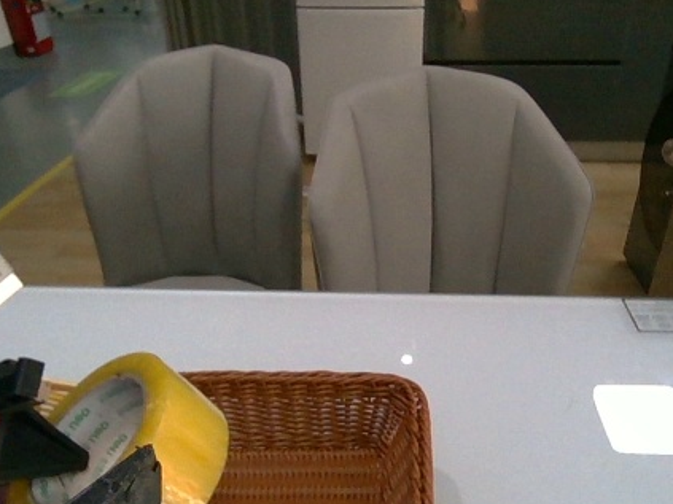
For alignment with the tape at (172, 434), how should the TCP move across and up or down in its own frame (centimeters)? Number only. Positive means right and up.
[-11.3, -14.4]
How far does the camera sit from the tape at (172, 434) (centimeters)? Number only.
33.1
